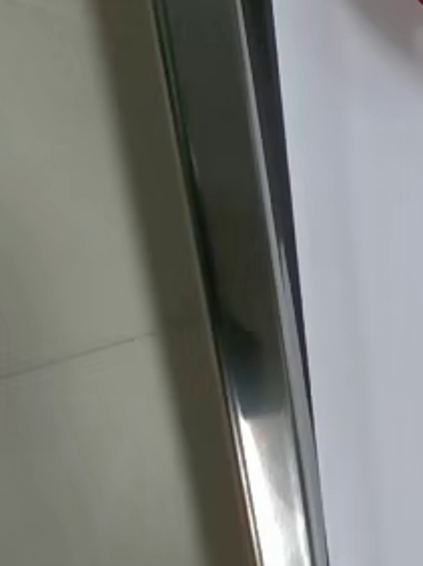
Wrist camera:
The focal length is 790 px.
Query: Say the depth of the spot at [397, 520].
A: 12.5 cm B: 18.9 cm
Result: B
Query: Quick one: depth of the spot at [373, 524]?
A: 18.8 cm B: 13.0 cm
Result: A
Query: What's the range from the camera to the spot at [63, 546]?
A: 32.4 cm B: 125.6 cm C: 63.8 cm D: 16.4 cm
Result: D
Query: What's the range from the camera to the spot at [341, 39]?
A: 14.3 cm B: 23.5 cm
Result: A
Query: Please tell me the depth of the spot at [417, 165] as seen from the camera.
A: 15.7 cm B: 7.9 cm
Result: A
Query: When you look at this picture and think about how far things are from the camera, which would you say is nearer, the spot at [407, 284] or the spot at [93, 125]?
A: the spot at [93, 125] B: the spot at [407, 284]
Result: A
Query: Kindly provide the distance between the spot at [341, 39] and the spot at [407, 284].
A: 5.3 cm B: 2.7 cm C: 0.7 cm D: 1.4 cm
Result: A
